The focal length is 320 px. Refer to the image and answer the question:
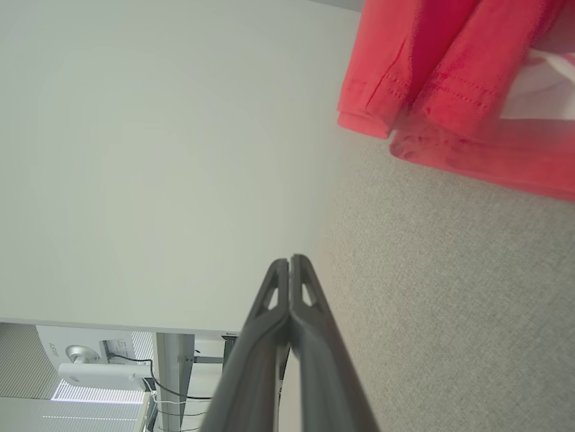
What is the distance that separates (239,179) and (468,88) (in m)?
0.741

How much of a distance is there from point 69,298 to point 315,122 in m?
0.887

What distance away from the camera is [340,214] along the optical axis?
0.405 metres

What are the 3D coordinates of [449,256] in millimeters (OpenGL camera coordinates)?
(103, -26, -202)

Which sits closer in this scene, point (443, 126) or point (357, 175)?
point (443, 126)

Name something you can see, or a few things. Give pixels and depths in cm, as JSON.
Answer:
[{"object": "garment", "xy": [496, 94], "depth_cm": 12.5}]

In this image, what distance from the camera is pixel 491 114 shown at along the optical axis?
0.129 meters

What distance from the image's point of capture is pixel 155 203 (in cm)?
85.5

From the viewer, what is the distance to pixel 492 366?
164 mm

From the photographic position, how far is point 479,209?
185 mm

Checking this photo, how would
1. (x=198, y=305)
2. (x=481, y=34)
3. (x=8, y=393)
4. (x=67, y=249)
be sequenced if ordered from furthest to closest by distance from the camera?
(x=8, y=393) > (x=198, y=305) > (x=67, y=249) > (x=481, y=34)

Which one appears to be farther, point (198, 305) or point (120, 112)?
point (198, 305)

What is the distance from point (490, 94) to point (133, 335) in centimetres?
147.5

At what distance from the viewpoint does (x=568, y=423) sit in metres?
0.128

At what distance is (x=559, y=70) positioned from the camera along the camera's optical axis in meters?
0.116

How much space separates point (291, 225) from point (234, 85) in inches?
15.33

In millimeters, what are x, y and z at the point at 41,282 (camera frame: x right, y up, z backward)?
(-723, -194, -913)

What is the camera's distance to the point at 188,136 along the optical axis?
2.572 feet
